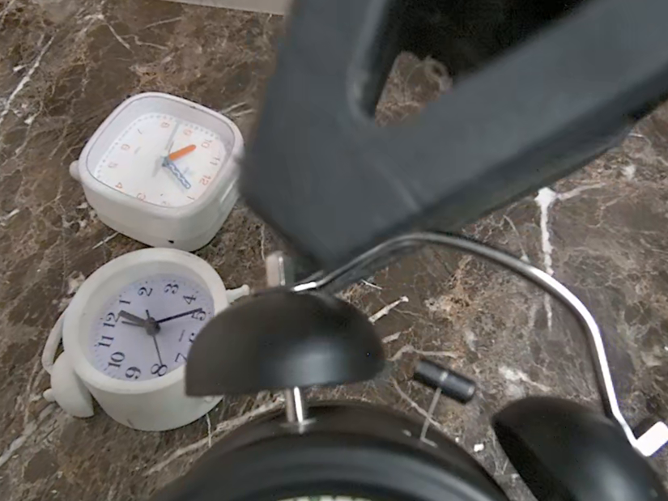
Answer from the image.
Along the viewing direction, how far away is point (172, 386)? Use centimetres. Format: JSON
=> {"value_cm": 26.2}
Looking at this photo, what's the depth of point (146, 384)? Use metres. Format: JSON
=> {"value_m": 0.260}
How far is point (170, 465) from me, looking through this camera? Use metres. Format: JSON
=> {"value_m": 0.276}
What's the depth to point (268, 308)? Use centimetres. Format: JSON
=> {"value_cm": 8.5}
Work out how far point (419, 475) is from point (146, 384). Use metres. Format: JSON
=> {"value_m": 0.219}
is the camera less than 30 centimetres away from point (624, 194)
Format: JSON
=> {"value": false}
